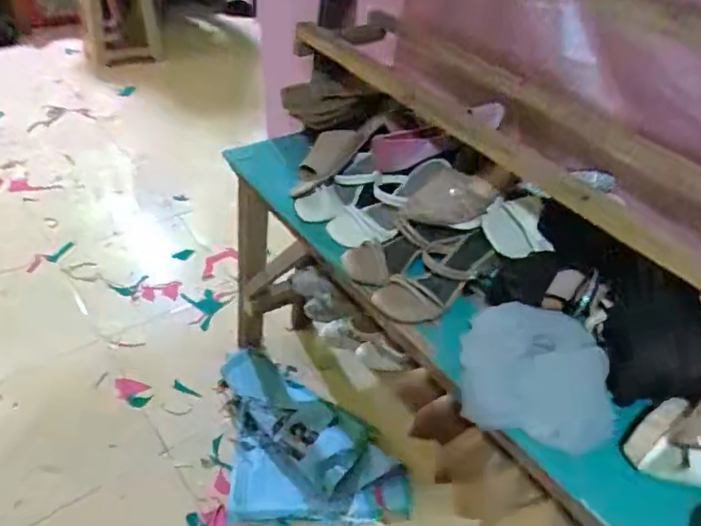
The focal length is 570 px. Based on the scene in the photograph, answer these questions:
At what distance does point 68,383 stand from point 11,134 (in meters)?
1.14

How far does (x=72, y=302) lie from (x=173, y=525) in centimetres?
73.9

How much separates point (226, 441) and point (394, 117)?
798 mm

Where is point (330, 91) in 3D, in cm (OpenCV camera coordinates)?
(-3.7, -31.7, 105.5)

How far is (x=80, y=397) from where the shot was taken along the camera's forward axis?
4.450 ft

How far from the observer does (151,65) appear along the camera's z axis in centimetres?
239.0

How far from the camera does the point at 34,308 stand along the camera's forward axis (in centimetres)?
155.7

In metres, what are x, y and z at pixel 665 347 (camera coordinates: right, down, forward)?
(0.401, 0.108, 0.725)

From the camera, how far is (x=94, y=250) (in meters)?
1.67

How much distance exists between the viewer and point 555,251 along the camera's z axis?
2.627ft

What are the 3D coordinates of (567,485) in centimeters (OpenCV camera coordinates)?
(25.5, 26.1, 66.8)

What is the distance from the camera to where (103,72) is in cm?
233.5

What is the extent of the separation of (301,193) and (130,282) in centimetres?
86.9

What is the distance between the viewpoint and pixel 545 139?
1071mm

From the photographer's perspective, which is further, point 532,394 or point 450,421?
point 450,421

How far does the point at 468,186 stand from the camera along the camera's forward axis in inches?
33.87

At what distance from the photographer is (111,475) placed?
1220mm

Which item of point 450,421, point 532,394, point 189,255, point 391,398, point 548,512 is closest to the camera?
point 532,394

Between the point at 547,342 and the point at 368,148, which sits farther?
the point at 368,148

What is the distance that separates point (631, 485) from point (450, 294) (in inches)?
12.60

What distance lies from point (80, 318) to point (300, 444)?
73.3 cm

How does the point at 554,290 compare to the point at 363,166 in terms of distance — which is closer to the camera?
the point at 554,290

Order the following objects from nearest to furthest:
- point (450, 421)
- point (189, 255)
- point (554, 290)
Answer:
point (554, 290) < point (450, 421) < point (189, 255)
